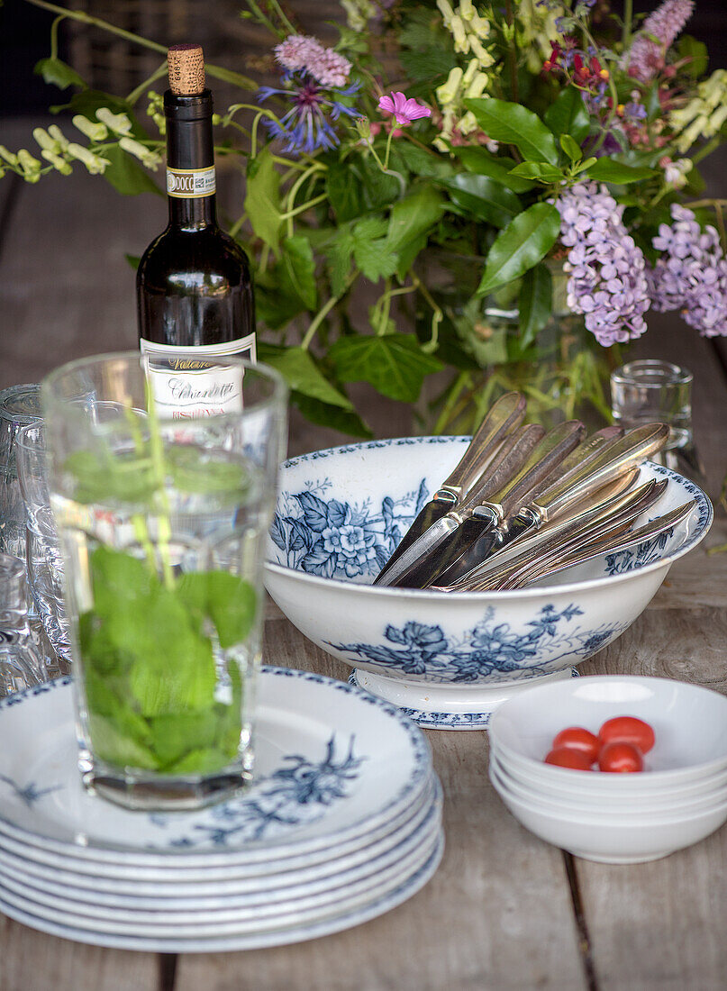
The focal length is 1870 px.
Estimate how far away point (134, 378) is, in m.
0.95
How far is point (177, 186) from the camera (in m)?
1.14
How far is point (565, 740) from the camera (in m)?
0.98
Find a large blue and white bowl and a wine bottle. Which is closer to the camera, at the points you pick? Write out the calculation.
Large blue and white bowl: pixel (428, 623), depth: about 103.6 cm
Wine bottle: pixel (193, 265), depth: about 117.5 cm
Depths: 103.6 < 117.5
Closer: large blue and white bowl
